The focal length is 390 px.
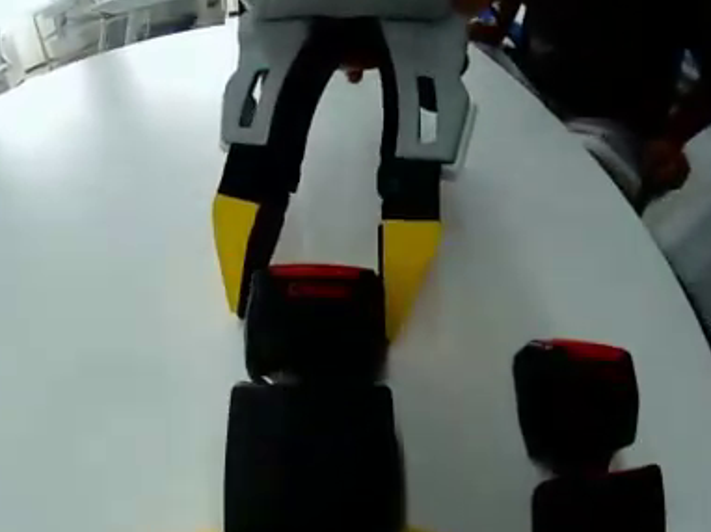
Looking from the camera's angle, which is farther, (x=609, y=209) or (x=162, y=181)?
(x=609, y=209)

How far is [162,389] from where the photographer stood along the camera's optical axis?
0.435ft

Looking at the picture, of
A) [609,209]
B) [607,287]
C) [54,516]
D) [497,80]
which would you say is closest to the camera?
[54,516]

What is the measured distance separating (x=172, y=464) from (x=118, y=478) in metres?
0.02

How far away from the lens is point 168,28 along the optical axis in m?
1.91

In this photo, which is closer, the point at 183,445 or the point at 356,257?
the point at 183,445

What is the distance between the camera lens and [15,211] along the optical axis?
0.20 m

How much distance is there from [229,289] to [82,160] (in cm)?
19.5

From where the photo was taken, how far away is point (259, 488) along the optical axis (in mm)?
88

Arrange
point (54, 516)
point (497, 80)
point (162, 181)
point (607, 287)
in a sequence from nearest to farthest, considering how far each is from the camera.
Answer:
point (54, 516), point (607, 287), point (162, 181), point (497, 80)

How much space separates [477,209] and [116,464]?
0.711ft

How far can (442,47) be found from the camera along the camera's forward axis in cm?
13.4

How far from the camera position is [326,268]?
0.477 feet

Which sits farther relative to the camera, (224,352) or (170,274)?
(170,274)

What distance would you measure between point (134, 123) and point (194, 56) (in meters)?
0.17

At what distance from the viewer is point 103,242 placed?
0.18 metres

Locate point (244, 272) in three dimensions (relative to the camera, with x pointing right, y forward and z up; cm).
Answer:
(-4.4, 15.5, -0.2)

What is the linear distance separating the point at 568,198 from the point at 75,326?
0.30 meters

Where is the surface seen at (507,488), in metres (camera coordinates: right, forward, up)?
(0.059, 0.120, -0.078)

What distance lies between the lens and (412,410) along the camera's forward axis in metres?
0.14

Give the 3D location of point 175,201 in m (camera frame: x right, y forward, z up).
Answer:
(-0.099, 0.204, 0.040)

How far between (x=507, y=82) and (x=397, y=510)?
1.410 ft

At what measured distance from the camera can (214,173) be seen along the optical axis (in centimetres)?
22.2
